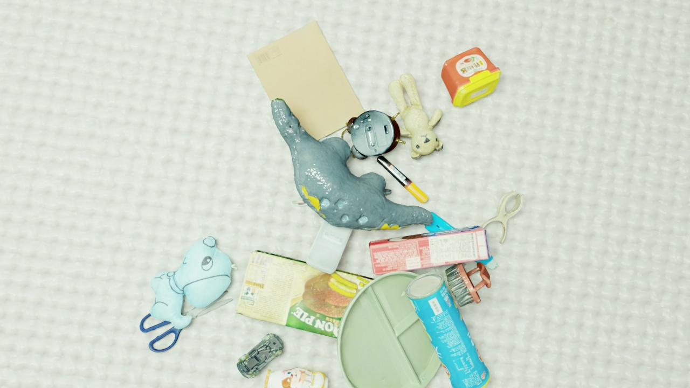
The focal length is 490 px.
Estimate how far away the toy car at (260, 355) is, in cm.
88.3
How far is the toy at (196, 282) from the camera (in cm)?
88.1
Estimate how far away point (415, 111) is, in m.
0.88
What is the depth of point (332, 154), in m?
0.82
